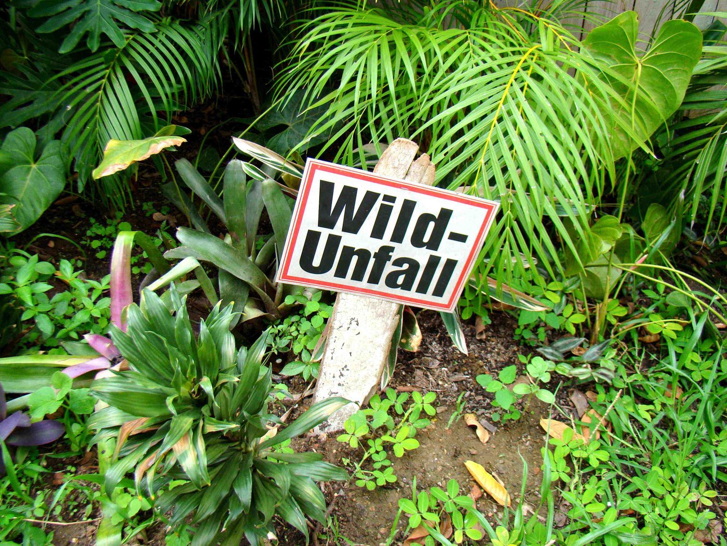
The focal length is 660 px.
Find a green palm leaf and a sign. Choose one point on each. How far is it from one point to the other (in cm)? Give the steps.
Green palm leaf: at (132, 90), depth ≈ 132.2 cm
Sign: at (382, 237), depth ≈ 90.7 cm
Offset in the image plane ≈ 58.6 cm
Depth offset = 132.2 - 90.7 = 41.5 cm
Distance = √(offset in the image plane² + depth offset²) = √(58.6² + 41.5²) = 71.8 cm
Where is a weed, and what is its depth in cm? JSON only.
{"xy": [386, 433], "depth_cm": 106.4}
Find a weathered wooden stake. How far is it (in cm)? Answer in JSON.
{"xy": [364, 313], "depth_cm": 100.4}
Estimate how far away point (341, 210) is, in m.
0.89
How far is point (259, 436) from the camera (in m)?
0.86
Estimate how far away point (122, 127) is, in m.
1.21
